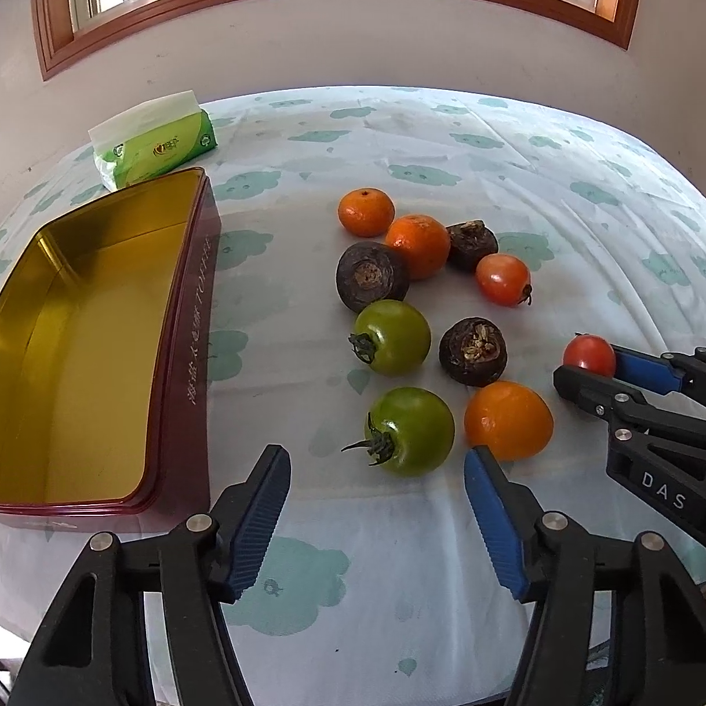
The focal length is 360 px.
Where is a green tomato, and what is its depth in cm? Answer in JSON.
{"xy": [389, 338], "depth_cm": 15.7}
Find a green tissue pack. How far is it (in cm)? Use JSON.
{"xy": [154, 137], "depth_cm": 27.0}
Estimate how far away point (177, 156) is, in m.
0.304
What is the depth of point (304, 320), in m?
0.198
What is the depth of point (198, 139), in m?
0.313
